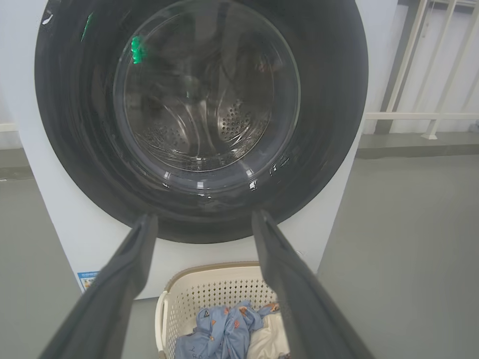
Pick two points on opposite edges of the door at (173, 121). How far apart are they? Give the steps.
Physical size: about 48.5 cm
Edge pixels: (42, 121), (360, 121)
Size in the image = 360 - 42 = 318 px
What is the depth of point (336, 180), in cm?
51.2
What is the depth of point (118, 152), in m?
0.402
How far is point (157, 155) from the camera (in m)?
0.449
